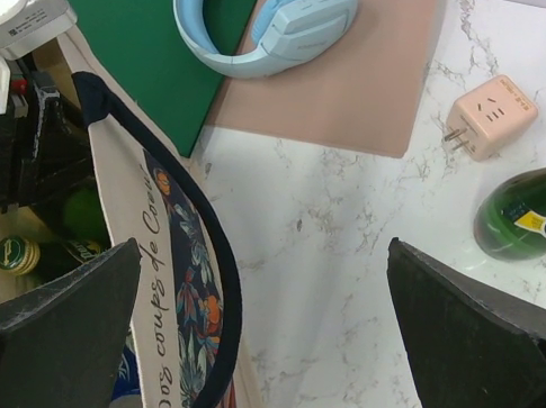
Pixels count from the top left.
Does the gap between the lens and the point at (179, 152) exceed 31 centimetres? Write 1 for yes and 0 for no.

1

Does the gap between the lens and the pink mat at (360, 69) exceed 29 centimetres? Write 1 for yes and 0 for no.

1

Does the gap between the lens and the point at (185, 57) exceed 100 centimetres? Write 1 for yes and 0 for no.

0

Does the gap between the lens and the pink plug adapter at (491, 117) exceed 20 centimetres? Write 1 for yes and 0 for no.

1

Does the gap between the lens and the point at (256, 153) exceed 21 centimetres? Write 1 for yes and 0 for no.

1

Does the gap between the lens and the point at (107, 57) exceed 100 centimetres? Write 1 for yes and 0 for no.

0

